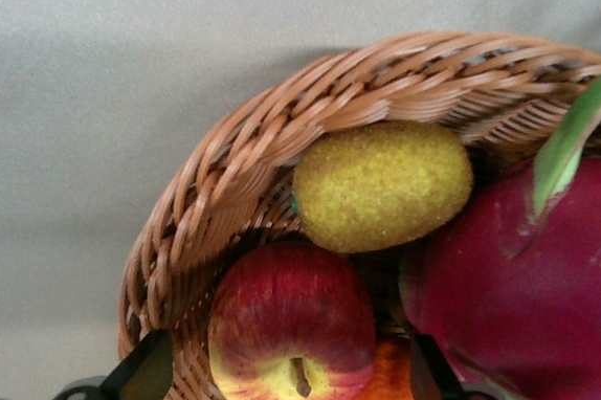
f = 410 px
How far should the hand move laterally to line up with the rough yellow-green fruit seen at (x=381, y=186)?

right: 0.031 m

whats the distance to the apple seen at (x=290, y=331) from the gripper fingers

0.026 m

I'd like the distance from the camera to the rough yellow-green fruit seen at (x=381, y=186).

0.134 m

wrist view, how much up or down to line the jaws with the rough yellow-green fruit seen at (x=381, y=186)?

up: 0.070 m

